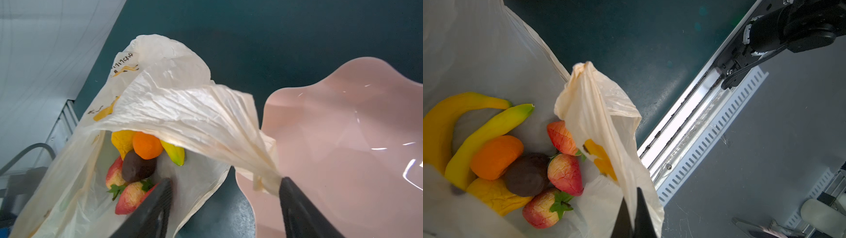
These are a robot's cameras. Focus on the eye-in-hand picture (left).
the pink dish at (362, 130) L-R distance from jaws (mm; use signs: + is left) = -170
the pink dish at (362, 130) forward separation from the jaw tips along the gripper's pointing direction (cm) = 10
